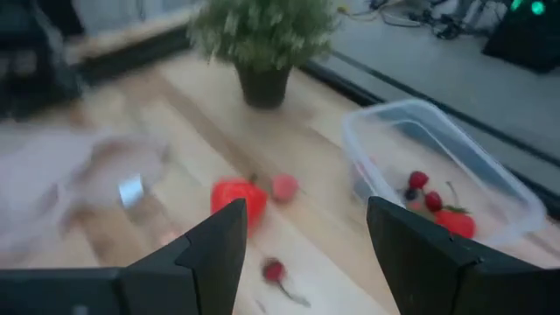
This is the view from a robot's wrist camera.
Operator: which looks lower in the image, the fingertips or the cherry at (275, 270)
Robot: The cherry at (275, 270)
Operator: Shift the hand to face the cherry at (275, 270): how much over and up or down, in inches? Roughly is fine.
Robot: Left by 1 inch; down by 5 inches
